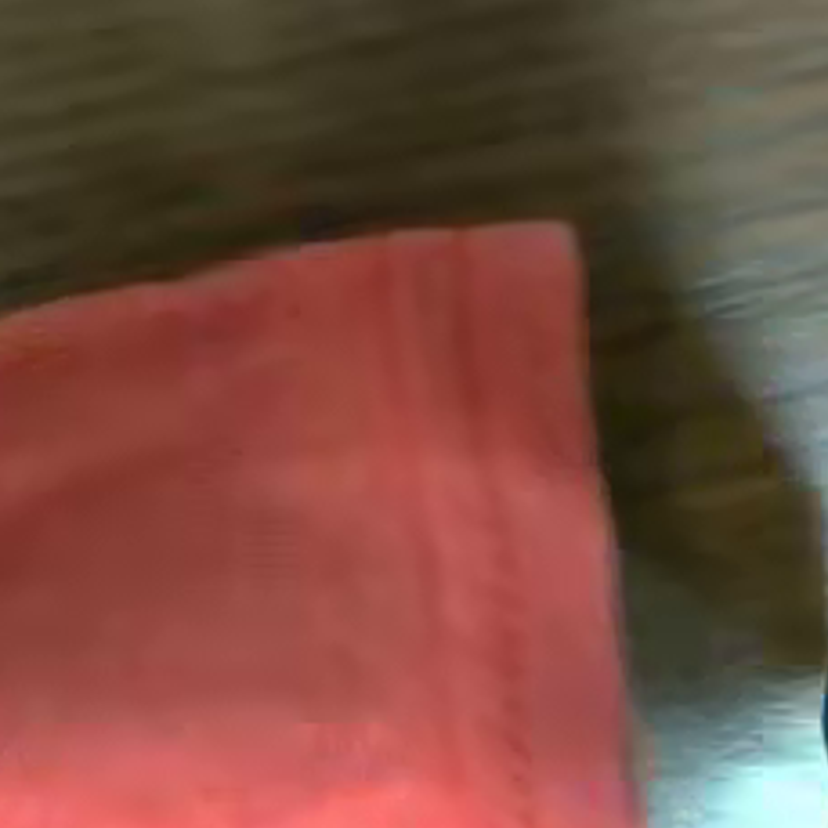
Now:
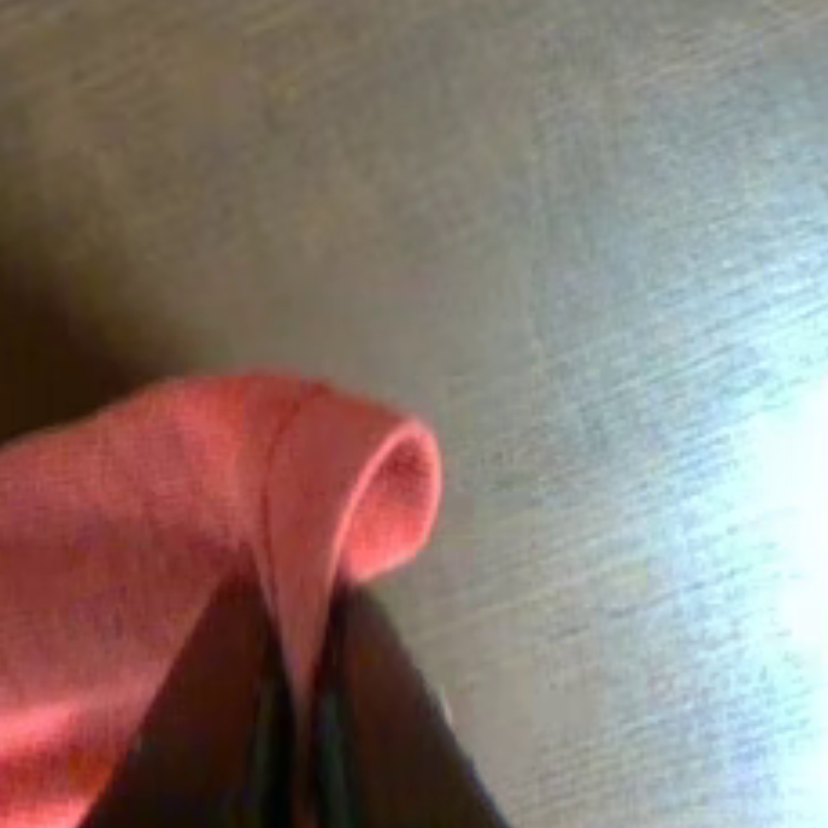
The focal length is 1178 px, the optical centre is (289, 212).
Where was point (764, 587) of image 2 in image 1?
out of view
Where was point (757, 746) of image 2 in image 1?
out of view
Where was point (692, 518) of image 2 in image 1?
out of view
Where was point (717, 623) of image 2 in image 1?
out of view
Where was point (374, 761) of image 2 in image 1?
on the gripper
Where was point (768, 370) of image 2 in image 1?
out of view
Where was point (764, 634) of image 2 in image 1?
out of view
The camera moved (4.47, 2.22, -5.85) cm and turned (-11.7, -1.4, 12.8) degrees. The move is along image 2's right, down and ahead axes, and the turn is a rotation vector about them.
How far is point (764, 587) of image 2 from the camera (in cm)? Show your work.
Match in image 1: out of view, so can't triangulate
Estimated depth ≈ 18.5 cm
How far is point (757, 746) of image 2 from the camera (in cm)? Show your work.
Match in image 1: out of view, so can't triangulate
Estimated depth ≈ 19.3 cm
